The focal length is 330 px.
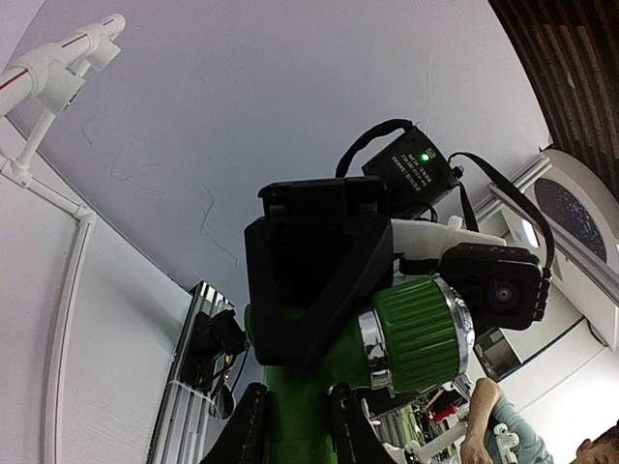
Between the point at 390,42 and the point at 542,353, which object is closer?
the point at 390,42

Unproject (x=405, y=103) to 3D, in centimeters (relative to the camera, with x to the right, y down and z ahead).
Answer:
(21.3, -24.9, 61.9)

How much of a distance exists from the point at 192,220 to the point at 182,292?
0.595 feet

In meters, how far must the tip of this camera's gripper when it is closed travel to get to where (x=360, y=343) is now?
0.02

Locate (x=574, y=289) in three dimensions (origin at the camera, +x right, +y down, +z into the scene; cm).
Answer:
(379.9, 88.3, 344.1)

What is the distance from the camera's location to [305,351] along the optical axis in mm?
91

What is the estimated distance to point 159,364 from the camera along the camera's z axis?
56.2cm

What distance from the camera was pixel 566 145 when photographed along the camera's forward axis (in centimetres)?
203.0

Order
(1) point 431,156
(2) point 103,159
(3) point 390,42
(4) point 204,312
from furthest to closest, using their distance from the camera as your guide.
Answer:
1. (4) point 204,312
2. (2) point 103,159
3. (3) point 390,42
4. (1) point 431,156

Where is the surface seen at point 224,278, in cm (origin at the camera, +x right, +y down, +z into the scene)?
(-19.1, 13.2, 80.5)

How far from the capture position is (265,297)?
11.8cm

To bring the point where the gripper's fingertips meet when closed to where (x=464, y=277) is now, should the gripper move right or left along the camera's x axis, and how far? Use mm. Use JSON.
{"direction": "right", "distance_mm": 79}

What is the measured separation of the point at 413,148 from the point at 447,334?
15.2 centimetres

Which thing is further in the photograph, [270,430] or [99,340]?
[99,340]

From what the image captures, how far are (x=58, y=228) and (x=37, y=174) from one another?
0.14 metres

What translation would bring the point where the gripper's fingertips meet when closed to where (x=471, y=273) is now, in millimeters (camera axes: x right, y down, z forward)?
(81, -29, 48)

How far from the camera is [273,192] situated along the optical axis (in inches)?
6.48

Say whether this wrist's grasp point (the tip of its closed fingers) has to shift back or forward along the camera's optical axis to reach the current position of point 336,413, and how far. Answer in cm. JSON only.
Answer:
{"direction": "back", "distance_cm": 1.9}

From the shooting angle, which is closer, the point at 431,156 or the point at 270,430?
the point at 270,430

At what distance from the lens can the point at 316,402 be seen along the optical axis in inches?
3.34

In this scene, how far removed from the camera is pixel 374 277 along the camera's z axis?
0.12 metres

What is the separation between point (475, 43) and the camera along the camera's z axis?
55.3 cm

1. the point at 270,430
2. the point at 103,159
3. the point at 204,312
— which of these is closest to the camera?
the point at 270,430

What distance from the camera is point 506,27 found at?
1.80 metres

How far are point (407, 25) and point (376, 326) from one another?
638mm

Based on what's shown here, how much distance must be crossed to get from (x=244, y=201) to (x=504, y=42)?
0.69 m

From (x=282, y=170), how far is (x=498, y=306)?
0.58 m
